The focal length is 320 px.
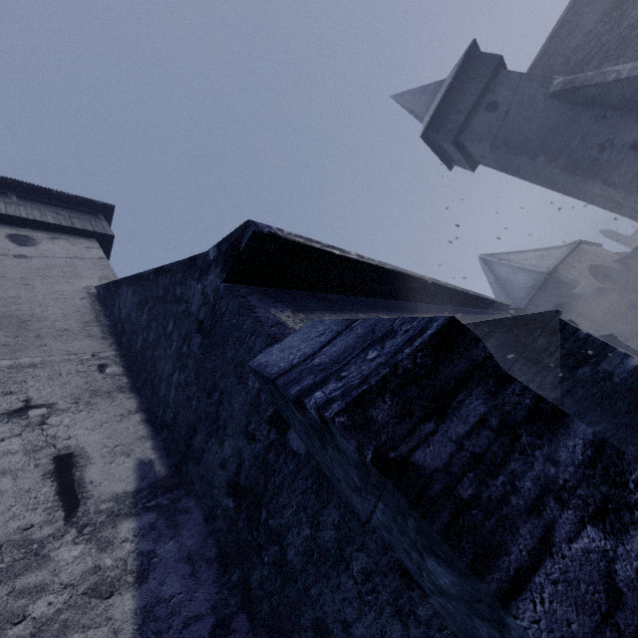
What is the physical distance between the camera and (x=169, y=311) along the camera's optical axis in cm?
412

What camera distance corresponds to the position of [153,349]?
450cm

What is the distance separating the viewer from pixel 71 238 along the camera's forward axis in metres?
7.72

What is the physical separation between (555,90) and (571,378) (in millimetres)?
13905

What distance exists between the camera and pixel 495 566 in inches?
35.0

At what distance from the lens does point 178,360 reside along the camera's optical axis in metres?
3.96

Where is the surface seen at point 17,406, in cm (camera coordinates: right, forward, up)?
(-358, 379, -104)

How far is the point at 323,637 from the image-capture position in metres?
2.43

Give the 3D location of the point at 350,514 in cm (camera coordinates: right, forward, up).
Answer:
(22, 225, -138)

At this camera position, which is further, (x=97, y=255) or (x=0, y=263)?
(x=97, y=255)

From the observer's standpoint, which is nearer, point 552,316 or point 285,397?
point 285,397

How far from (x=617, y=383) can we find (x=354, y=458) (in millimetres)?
5188

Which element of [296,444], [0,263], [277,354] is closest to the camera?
[277,354]

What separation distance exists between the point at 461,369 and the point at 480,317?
355 inches

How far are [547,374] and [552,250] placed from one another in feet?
59.4

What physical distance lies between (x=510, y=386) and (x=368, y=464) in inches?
24.6

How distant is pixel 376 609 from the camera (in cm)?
212

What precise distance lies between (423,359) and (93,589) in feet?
11.6

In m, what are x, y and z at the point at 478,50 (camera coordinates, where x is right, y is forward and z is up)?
(7.56, 15.08, 12.70)

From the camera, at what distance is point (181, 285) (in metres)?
3.89

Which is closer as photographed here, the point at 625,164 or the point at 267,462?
the point at 267,462

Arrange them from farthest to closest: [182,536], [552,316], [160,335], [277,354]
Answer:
1. [552,316]
2. [160,335]
3. [182,536]
4. [277,354]

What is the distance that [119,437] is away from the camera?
13.1 feet
